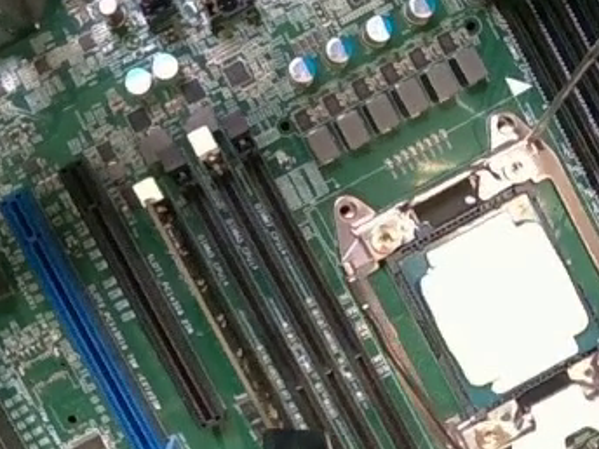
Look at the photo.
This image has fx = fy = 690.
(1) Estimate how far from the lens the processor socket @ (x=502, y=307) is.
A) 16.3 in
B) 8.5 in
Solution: B
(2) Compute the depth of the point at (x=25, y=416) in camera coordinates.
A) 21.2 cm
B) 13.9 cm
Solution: A
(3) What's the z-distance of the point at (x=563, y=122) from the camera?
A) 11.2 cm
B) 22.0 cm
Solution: B
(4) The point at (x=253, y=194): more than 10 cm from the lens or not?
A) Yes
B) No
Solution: A
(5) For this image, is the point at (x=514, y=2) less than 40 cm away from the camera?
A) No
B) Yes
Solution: B
